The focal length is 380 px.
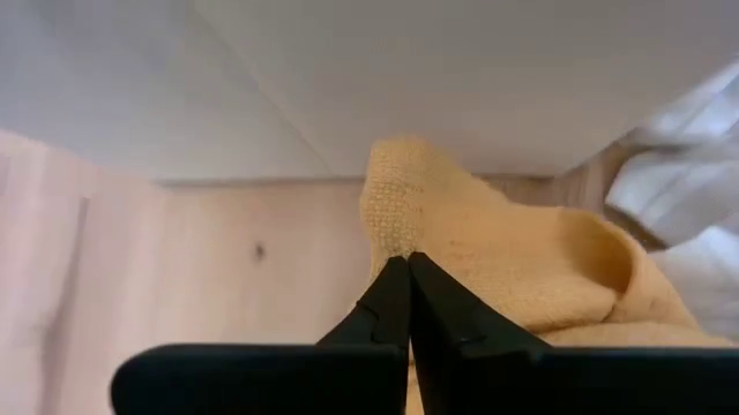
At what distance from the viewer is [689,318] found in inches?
6.86

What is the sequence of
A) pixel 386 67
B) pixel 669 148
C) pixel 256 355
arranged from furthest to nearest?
pixel 669 148
pixel 386 67
pixel 256 355

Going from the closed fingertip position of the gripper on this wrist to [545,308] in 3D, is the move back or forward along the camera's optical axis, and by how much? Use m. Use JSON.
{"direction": "forward", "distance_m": 0.037}

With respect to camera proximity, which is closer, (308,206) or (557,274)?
(557,274)

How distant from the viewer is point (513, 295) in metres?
0.14

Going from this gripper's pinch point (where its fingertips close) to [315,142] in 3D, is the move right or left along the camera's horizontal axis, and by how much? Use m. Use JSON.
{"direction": "left", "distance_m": 0.040}

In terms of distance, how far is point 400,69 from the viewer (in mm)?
133

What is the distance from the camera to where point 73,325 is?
25.7cm

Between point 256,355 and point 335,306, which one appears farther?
point 335,306

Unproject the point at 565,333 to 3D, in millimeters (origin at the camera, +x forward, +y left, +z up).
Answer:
(152, -79, -50)

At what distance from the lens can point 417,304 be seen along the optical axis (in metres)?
0.09

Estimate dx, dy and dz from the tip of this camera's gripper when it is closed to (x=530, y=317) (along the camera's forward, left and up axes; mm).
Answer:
(34, -51, -22)

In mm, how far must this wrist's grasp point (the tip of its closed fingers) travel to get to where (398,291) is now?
29

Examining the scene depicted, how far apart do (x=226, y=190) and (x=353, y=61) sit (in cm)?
16.7

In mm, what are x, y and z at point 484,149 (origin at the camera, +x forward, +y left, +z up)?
(200, -60, 33)

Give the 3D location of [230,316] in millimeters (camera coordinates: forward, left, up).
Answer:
(244, 93, -69)

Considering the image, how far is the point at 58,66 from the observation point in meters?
0.13

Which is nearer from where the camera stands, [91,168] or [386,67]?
[386,67]

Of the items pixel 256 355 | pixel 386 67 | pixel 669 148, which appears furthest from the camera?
pixel 669 148

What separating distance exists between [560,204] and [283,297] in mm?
184

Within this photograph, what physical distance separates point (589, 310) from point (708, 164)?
0.503 feet

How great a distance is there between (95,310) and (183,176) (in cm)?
11.3

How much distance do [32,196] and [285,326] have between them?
0.727 ft

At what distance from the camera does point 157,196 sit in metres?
0.27

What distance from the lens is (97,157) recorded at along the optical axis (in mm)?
217

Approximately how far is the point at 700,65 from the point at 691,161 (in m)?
0.13

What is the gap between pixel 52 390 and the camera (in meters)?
0.25
